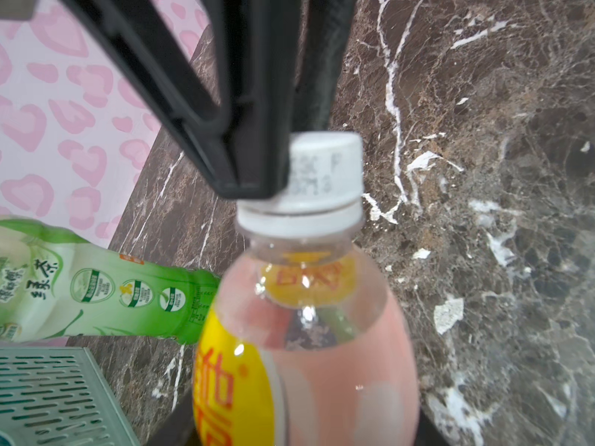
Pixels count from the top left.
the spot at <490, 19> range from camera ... 8.3 inches.
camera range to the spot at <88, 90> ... 18.4 inches.
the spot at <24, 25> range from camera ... 15.8 inches.
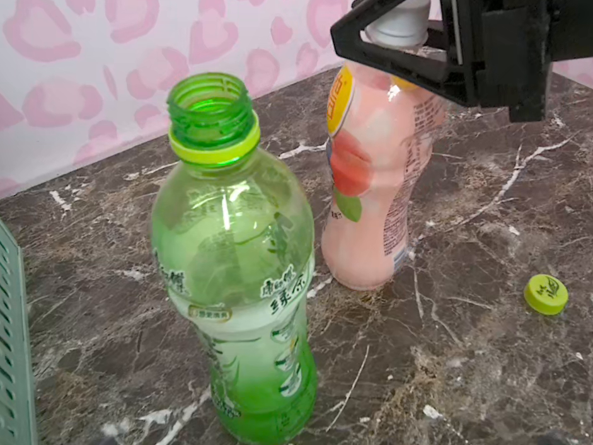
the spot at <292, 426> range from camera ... 10.2 inches.
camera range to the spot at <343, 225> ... 12.0 inches.
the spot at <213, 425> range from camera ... 11.3 inches.
